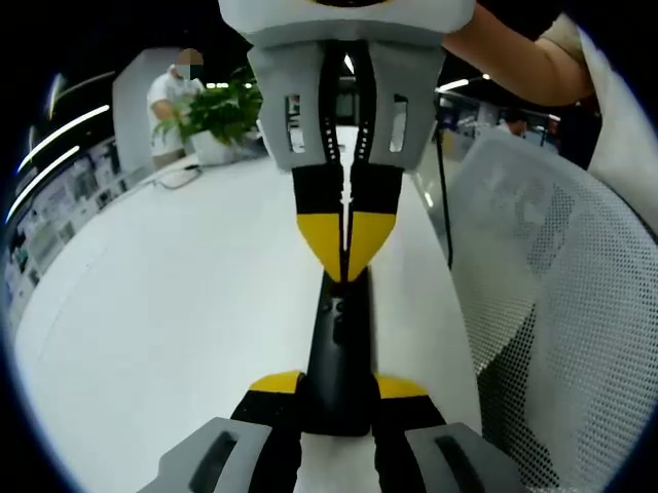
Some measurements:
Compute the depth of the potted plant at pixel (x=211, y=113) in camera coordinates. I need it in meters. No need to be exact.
Estimated at 0.43 m.
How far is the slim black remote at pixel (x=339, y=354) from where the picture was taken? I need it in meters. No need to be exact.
The depth is 0.13 m.
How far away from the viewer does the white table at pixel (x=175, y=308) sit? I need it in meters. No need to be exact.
It's about 0.16 m away.
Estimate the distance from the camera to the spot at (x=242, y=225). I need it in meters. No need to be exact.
I'd say 0.27 m.
